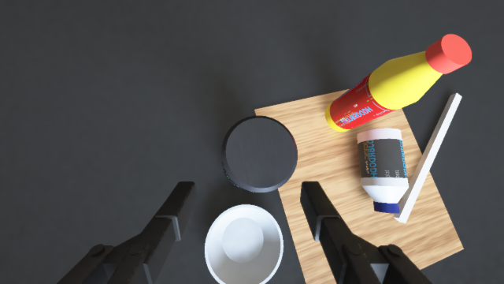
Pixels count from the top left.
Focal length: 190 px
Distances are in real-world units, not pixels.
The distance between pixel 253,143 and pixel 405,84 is 17 centimeters.
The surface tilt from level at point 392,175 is 19°.
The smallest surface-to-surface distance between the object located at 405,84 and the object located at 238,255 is 17 centimeters.
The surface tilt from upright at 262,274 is 29°.
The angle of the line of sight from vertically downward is 15°.
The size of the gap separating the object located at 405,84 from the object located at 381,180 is 1 centimeter.
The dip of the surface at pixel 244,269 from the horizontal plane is 55°.
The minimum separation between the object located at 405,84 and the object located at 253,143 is 12 centimeters.
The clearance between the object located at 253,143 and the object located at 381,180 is 13 centimeters.
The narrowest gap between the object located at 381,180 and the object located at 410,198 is 3 centimeters.
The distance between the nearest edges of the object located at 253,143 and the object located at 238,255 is 2 centimeters.
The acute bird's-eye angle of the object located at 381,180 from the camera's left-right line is 88°.
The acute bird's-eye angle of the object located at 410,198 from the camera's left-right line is 53°.
